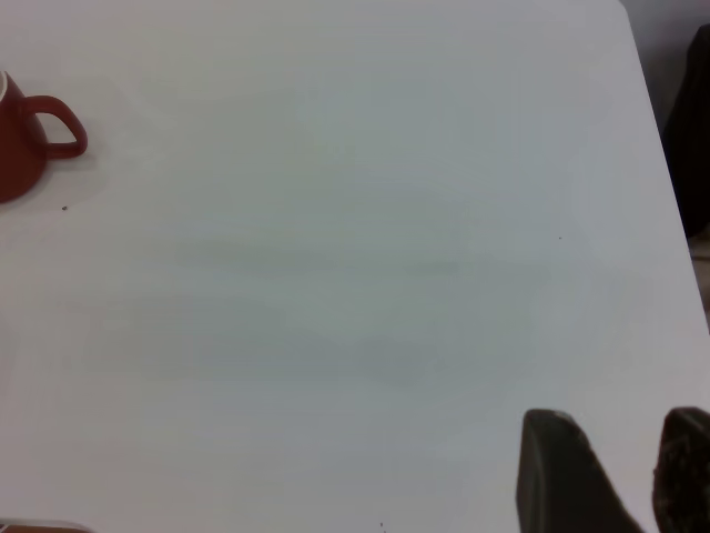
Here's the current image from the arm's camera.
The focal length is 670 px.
Quick check: how far is the red cup at pixel (20, 150) from the spot at (308, 117), in millimeters? Tell me briefly.
Answer:
Roughly 235 mm.
What's the as-the-crow-flies distance from the spot at (629, 354) to the spot at (478, 368), in millimeters? Tell me briefly.
Answer:
I'd say 114 mm.
Which of these is closer to the viewer: the spot at (308, 117) or the red cup at pixel (20, 150)? Tell me briefly.
Answer:
The closer one is the red cup at pixel (20, 150).
Compute the norm of the vector from the spot at (396, 60) to the spot at (297, 34). Give it in millimeters. Tell me briefly.
Answer:
Around 99 mm.
Quick one: depth of the spot at (297, 34), in millimeters? Tell me briefly.
Answer:
656 mm from the camera.
Looking at this photo, what's the depth of the spot at (396, 60), in millimeters? Tell me briefly.
Answer:
I'd say 645 mm.
Which is closest to the camera between the spot at (627, 57) and the spot at (629, 354)? Tell me briefly.
Answer:
Looks like the spot at (629, 354).
